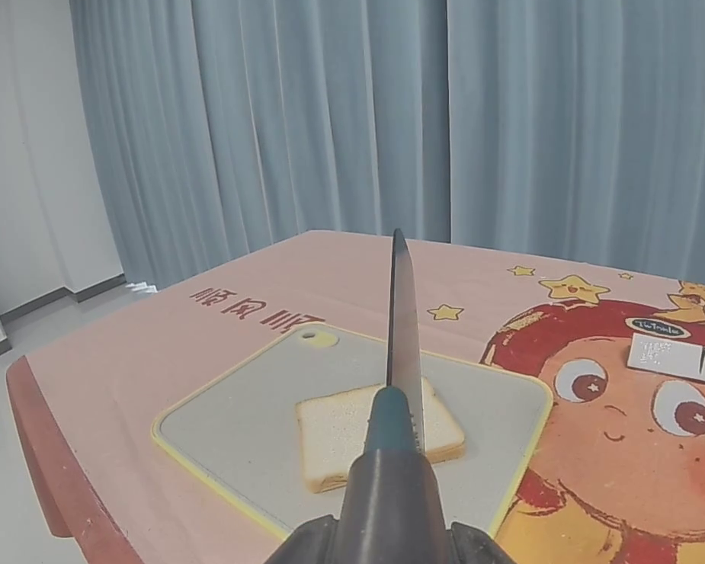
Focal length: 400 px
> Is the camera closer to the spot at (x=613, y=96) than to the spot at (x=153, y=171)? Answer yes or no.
Yes
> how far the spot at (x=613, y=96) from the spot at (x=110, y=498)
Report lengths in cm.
Roughly 109.6 cm
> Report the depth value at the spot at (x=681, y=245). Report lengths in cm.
Roughly 75.7 cm
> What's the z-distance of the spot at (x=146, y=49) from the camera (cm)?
Roughly 190.3 cm
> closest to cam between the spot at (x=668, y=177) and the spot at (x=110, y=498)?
The spot at (x=110, y=498)
